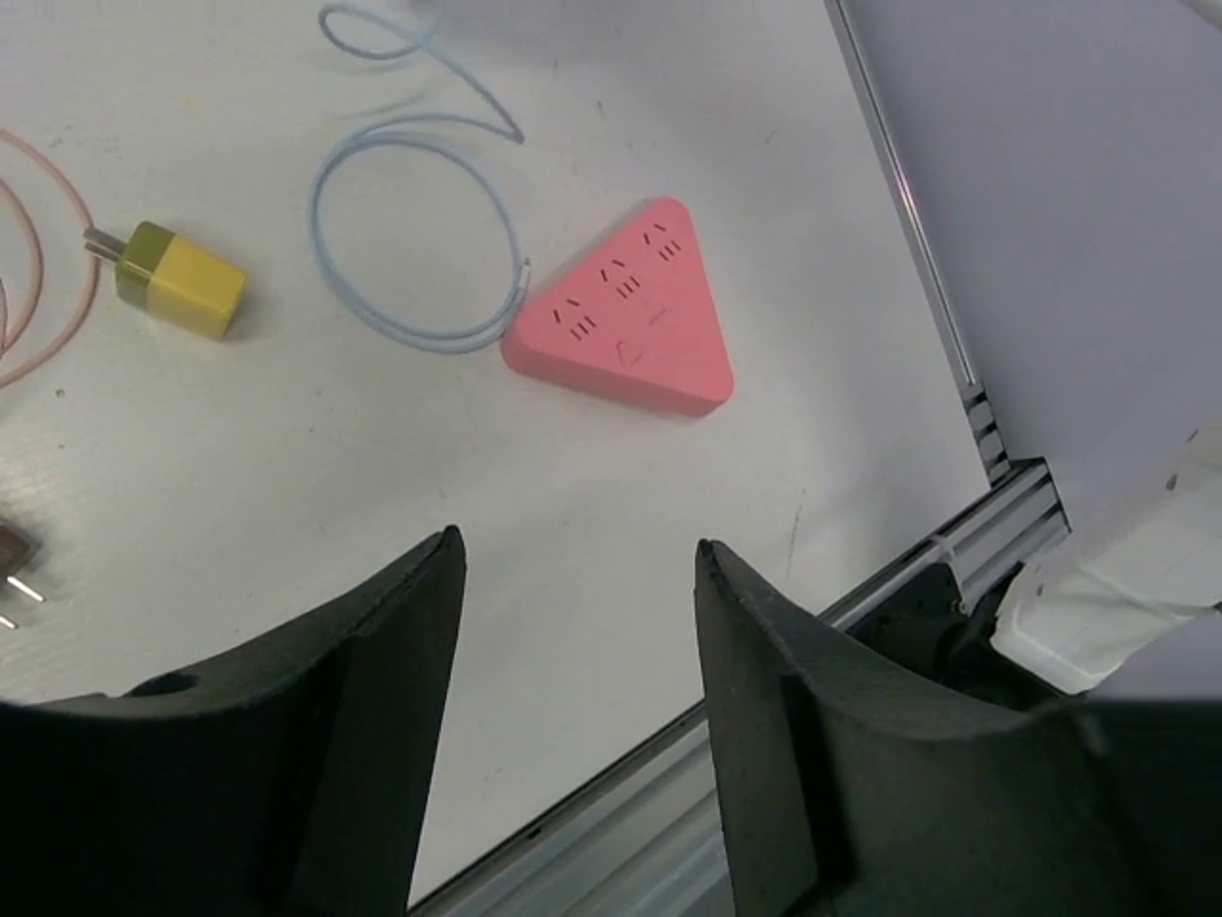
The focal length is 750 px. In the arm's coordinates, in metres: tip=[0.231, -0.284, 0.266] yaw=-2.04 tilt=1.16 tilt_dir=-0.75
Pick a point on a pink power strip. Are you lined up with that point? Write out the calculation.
Pink power strip: at (625, 329)
Spot straight below the gripper: (314, 583)
Gap right in the picture ~ 0.146 m
Gap up in the picture ~ 0.145 m
Picture right, in the arm's axes = (cos(yaw), sin(yaw)) = (cos(-2.04), sin(-2.04)) = (-0.452, -0.892)
Picture up, in the arm's axes = (-sin(yaw), cos(yaw)) = (0.892, -0.452)
Move = gap right * picture right + gap up * picture up = 0.146 * (-0.452, -0.892) + 0.145 * (0.892, -0.452) = (0.063, -0.196) m
Target = tip + move = (0.231, -0.284) + (0.063, -0.196) = (0.294, -0.480) m
Distance to move = sqrt(0.063**2 + (-0.196)**2) = 0.206 m
Lined up (within 0.02 m)? 0.206 >= 0.02, so no
